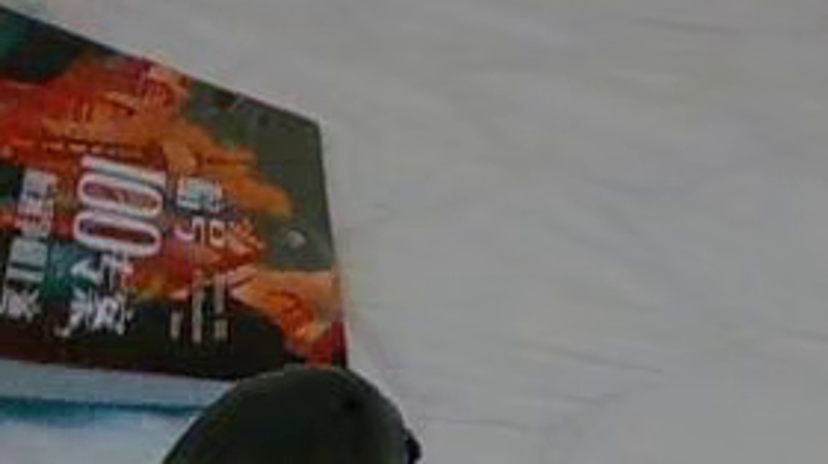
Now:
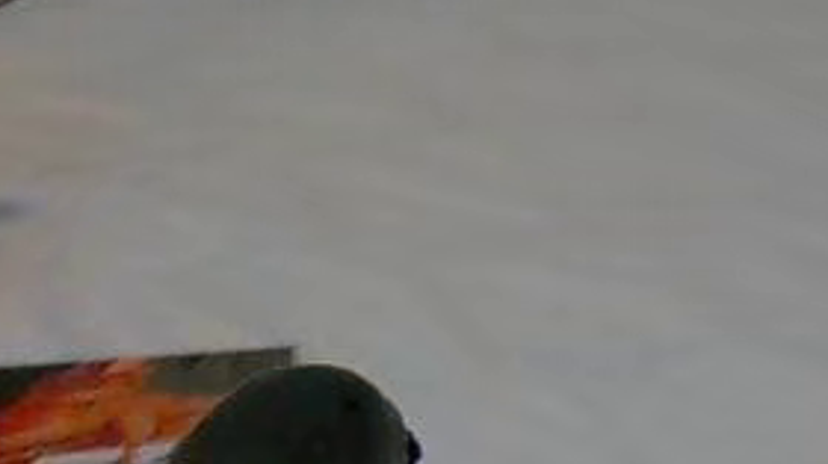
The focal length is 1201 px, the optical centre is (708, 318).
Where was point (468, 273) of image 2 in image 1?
[503, 89]
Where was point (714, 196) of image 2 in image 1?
[755, 25]
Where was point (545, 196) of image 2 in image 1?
[582, 18]
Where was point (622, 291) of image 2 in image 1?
[660, 113]
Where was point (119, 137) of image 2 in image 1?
out of view
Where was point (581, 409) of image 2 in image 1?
[617, 225]
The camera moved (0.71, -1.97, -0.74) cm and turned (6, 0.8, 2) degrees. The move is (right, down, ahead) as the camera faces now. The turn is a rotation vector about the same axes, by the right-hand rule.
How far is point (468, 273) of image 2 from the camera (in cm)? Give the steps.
Match in image 1: (503, 89)
Lens distortion: small
With the camera's turn undone = (503, 89) rotated by (-6, -0.8, -2) degrees = (483, 224)
Disparity in y = 224 - 273 = -49 px
Pixels from centre = 224 - 318 = -94 px
Depth = (focal length · move down - pixels from centre · move ahead) / disparity = (1201 · (-1.97) - (-94) · (-0.74)) / (-49) = (-2365.97 - 69.56) / (-49) = -2435.53 / (-49) = 49.7 cm
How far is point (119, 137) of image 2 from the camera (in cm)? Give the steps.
Match in image 1: out of view, so can't triangulate
Depth by eye ≈ 56.8 cm
